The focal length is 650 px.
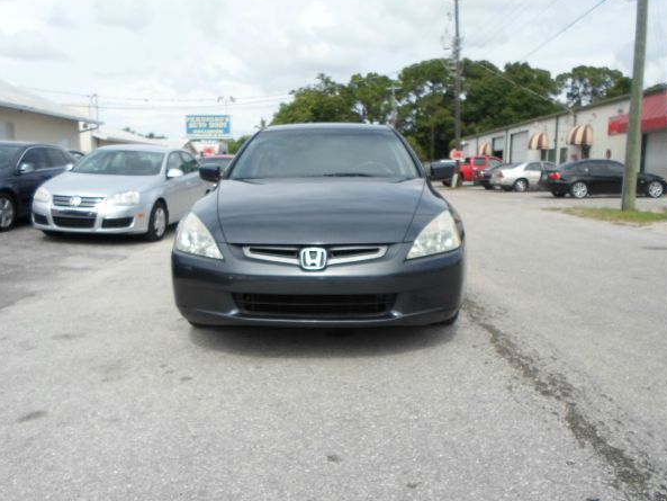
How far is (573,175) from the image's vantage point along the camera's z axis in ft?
74.7

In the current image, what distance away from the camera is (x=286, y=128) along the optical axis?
234 inches

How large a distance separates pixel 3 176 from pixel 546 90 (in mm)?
67734

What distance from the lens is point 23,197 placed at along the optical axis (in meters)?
11.0

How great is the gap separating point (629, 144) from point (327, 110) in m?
45.5

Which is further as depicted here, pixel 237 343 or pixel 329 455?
pixel 237 343

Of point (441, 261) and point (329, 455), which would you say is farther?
point (441, 261)

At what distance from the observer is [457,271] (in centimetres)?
394

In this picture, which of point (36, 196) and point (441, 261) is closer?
point (441, 261)

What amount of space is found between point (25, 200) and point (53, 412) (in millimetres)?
8977

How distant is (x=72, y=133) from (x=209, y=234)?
28252mm

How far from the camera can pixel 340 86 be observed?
63619 millimetres

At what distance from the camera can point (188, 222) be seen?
4165 millimetres

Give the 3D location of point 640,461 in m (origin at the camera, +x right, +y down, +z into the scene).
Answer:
(1.25, 0.85, 2.61)

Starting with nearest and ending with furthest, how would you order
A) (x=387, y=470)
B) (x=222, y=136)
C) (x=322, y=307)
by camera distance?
(x=387, y=470) → (x=322, y=307) → (x=222, y=136)

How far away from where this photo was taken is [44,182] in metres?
10.7

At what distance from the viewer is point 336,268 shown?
12.0 ft

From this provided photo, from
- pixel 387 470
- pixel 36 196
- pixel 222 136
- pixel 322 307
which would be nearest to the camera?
pixel 387 470

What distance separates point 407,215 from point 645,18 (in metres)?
14.4

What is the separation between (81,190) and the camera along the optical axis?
936 cm

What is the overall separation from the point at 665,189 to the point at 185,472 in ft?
81.3

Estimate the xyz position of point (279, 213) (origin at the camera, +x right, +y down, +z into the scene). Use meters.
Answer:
(-0.33, -0.23, 4.02)

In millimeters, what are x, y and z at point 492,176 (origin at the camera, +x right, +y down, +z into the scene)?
(7558, -3537, 30943)
